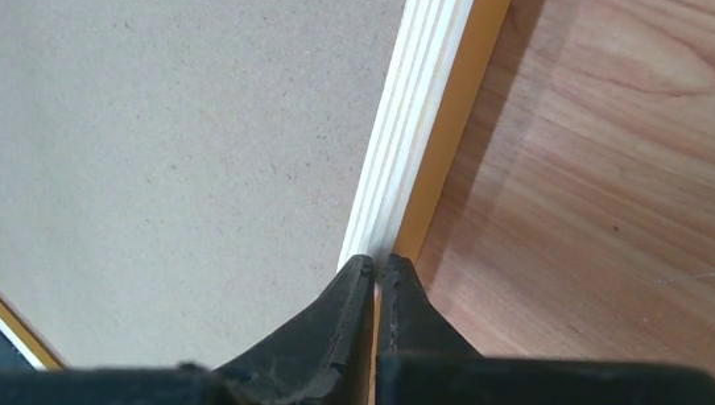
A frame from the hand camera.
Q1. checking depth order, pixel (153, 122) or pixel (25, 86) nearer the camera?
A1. pixel (153, 122)

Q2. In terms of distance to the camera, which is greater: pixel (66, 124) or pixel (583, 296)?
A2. pixel (66, 124)

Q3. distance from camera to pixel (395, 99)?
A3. approx. 5.3 in

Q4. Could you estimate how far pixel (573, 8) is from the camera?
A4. approx. 4.5 in

